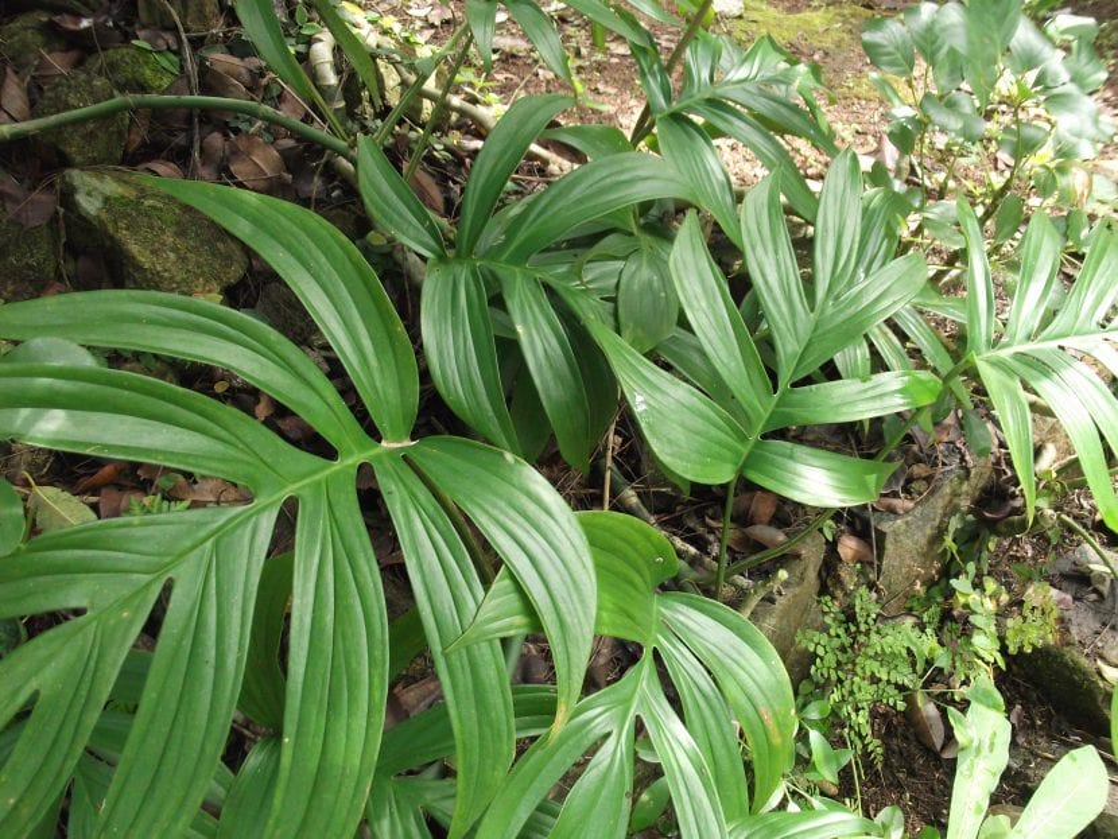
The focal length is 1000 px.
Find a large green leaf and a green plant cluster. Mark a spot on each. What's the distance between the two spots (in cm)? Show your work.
Large green leaf: at (525, 543), depth ≈ 82.8 cm
Green plant cluster: at (866, 665), depth ≈ 128.6 cm
Gap across the image ≈ 47.7 cm
Depth gap = 128.6 - 82.8 = 45.8 cm
Distance = sqrt(gap across the image^2 + depth gap^2) = sqrt(47.7^2 + 45.8^2) = 66.1 cm
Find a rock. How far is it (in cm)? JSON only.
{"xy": [148, 235], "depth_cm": 117.8}
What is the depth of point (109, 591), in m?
0.73
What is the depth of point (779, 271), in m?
1.05
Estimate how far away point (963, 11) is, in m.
1.10
